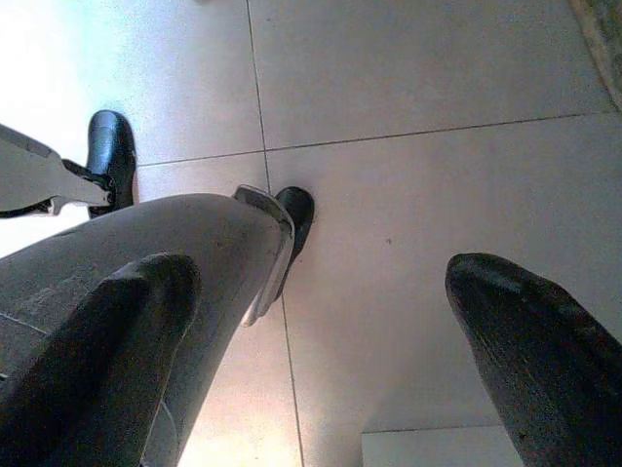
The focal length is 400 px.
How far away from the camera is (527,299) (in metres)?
0.071

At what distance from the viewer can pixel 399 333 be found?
62.4 cm

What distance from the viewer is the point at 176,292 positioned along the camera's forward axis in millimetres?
91

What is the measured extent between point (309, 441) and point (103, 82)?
26.47 inches

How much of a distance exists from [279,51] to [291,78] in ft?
0.145

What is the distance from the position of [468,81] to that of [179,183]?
462mm

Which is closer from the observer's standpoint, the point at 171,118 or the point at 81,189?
the point at 81,189

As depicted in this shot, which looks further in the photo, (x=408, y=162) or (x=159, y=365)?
(x=408, y=162)

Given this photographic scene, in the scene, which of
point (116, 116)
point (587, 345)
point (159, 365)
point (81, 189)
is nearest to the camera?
point (587, 345)

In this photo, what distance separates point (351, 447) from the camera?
65.6 cm

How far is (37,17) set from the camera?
61.6cm

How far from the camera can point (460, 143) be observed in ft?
1.933

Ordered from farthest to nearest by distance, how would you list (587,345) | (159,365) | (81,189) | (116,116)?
(116,116)
(81,189)
(159,365)
(587,345)

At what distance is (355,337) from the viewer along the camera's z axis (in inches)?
24.91

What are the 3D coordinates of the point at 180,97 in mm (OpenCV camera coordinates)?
(-204, -212, 614)

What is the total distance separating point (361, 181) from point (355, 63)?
0.579 ft

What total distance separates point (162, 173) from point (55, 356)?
0.595 m

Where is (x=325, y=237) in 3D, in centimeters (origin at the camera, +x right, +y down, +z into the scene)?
(2.2, 0.6, 61.3)

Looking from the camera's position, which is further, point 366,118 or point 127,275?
point 366,118

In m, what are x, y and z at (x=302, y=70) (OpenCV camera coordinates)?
(-0.013, -0.247, 0.594)

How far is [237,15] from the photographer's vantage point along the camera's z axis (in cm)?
58.9

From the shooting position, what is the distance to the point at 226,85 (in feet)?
1.986

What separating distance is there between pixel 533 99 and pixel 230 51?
459 mm
